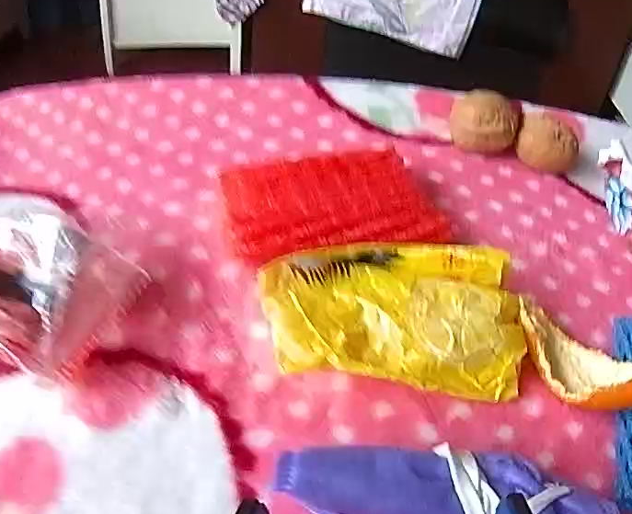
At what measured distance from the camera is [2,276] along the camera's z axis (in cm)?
19.4

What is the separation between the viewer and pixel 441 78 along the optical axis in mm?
1338

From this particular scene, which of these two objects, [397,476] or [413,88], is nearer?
[397,476]

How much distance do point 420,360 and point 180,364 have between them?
0.083 metres

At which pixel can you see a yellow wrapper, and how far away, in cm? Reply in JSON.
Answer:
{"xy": [391, 318], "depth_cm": 18.9}

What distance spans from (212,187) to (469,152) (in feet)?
0.458

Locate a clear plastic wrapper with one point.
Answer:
(41, 288)

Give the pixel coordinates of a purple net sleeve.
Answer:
(438,502)

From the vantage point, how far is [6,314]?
188 mm

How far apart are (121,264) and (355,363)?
0.092 meters

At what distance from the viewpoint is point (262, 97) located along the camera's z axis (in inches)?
12.59

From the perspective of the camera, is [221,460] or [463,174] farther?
[463,174]

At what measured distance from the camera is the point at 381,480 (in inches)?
5.42

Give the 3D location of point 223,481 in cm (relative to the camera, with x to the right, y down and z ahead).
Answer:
(-3.0, 6.8, 16.3)

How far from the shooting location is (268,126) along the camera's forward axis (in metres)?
0.306

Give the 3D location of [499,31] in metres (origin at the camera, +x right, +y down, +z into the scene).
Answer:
(0.405, -0.546, 1.215)

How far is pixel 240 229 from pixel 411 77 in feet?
4.055

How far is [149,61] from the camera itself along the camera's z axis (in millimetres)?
1511

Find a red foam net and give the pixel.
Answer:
[326,199]

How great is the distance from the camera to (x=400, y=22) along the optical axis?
1209mm
